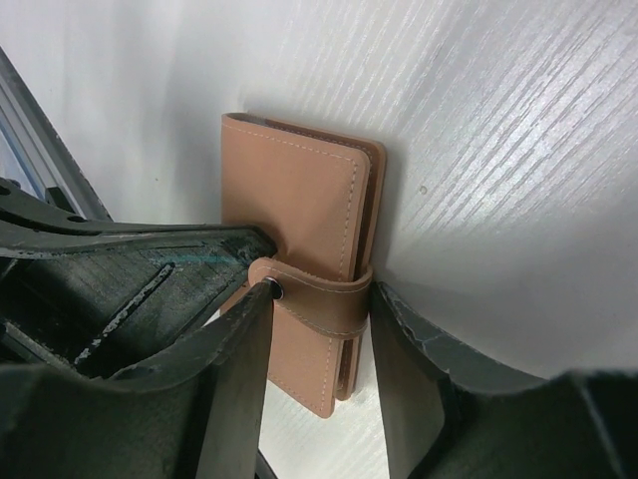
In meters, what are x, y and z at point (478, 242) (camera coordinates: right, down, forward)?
(0.045, 0.001, 0.120)

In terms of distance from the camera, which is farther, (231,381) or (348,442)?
(348,442)

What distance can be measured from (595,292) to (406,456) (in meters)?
0.061

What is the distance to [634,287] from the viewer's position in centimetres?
9.6

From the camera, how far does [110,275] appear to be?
0.154 m

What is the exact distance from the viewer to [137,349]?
0.161 metres

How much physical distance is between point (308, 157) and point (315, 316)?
0.175 ft

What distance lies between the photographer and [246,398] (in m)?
0.095

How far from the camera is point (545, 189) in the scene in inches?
4.10

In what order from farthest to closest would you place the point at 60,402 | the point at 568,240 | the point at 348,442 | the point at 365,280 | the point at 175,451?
the point at 348,442
the point at 365,280
the point at 568,240
the point at 175,451
the point at 60,402

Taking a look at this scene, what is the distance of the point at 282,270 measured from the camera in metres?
0.146

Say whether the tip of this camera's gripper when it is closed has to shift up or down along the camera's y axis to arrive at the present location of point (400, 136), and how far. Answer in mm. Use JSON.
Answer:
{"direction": "up", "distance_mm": 48}

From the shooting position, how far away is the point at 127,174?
0.275 meters

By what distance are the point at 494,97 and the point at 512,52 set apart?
11 millimetres

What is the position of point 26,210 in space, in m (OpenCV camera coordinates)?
(-0.114, -0.011, 0.169)

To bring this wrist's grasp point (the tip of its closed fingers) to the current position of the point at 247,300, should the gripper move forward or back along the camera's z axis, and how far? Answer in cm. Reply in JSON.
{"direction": "back", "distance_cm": 2.8}

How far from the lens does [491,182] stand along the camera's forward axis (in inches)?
4.46

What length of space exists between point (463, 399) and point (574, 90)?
0.081m

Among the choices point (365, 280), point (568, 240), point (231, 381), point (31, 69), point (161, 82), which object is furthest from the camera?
point (31, 69)

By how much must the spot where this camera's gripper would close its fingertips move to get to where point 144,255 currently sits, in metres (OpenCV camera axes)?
(-0.063, -0.011, 0.004)

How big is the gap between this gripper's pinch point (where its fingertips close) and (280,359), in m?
0.044

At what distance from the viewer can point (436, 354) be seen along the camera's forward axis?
0.274 ft

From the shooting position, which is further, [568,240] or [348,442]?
[348,442]

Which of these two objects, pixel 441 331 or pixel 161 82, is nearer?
pixel 441 331

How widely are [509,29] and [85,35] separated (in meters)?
0.270

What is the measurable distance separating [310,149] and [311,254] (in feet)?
0.118

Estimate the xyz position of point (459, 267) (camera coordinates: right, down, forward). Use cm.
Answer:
(4.1, 0.8, 12.6)
